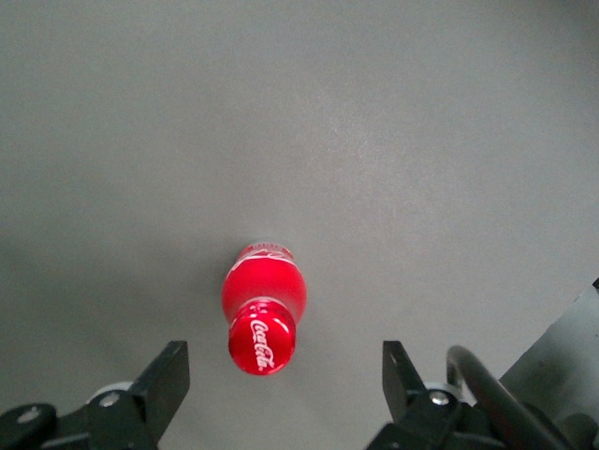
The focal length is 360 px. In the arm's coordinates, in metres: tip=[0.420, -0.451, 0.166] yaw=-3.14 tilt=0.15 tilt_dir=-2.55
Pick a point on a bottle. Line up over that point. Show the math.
Bottle: pixel (256, 333)
Going straight down, the gripper lands at: (281, 349)
Offset right in the image ~ -0.009 m
Offset up in the image ~ 0.014 m
Image right, in the arm's axes = (cos(yaw), sin(yaw)) = (cos(-3.14), sin(-3.14)) = (-1.000, -0.002)
Image up, in the arm's axes = (-sin(yaw), cos(yaw)) = (0.002, -1.000)
Move = offset right * image right + offset up * image up = -0.009 * (-1.000, -0.002) + 0.014 * (0.002, -1.000) = (0.009, -0.014) m
New position = tip + move = (0.420, -0.451) + (0.009, -0.014) = (0.429, -0.465) m
Length of the move = sqrt(0.009**2 + (-0.014)**2) = 0.017 m
Lined up before the move (within 0.02 m)? 0.017 < 0.02, so yes
